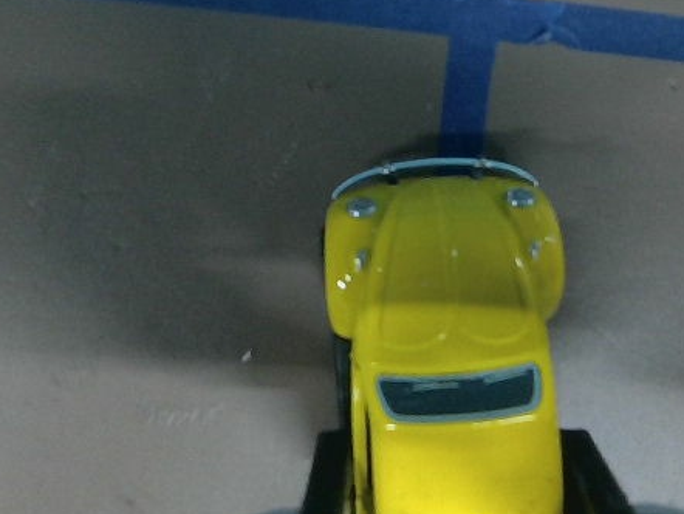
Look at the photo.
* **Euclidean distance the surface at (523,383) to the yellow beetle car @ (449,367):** 1.3 cm
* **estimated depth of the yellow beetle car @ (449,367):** 12.8 cm
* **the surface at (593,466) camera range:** 12.9 cm
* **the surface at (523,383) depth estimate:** 12.7 cm
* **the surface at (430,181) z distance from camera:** 14.5 cm
